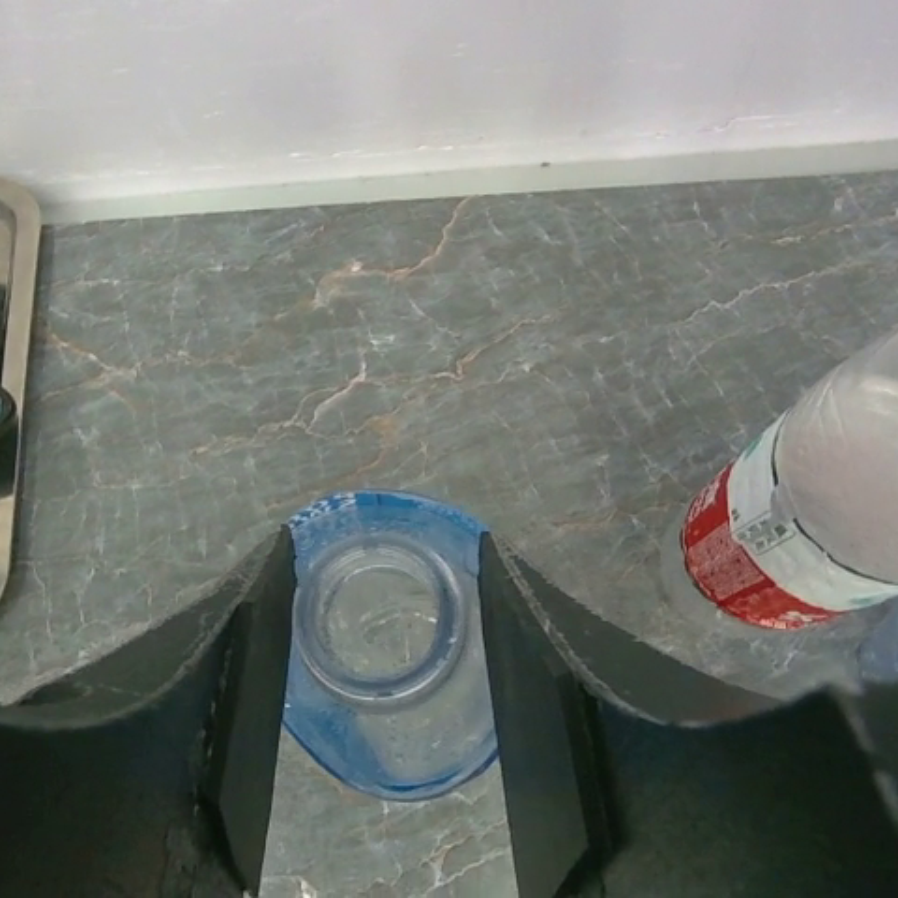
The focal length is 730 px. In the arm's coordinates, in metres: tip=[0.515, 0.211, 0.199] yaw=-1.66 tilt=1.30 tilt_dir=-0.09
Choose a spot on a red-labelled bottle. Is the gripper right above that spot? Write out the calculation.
Red-labelled bottle: pixel (850, 487)
Going straight down, the gripper lands at: (404, 674)
Offset right in the picture ≈ 0.116 m
Offset up in the picture ≈ 0.023 m
Picture right, in the arm's axes = (cos(yaw), sin(yaw)) = (cos(-1.66), sin(-1.66)) = (-0.089, -0.996)
Picture up, in the arm's axes = (-sin(yaw), cos(yaw)) = (0.996, -0.089)
Move = offset right · picture right + offset up · picture up = 0.116 · (-0.089, -0.996) + 0.023 · (0.996, -0.089) = (0.013, -0.118) m
Goal = tip + move = (0.515, 0.211) + (0.013, -0.118) = (0.528, 0.093) m
Length of the move = √(0.013² + (-0.118)²) = 0.119 m
Lined up (within 0.02 m)? 0.119 ≥ 0.02, so no
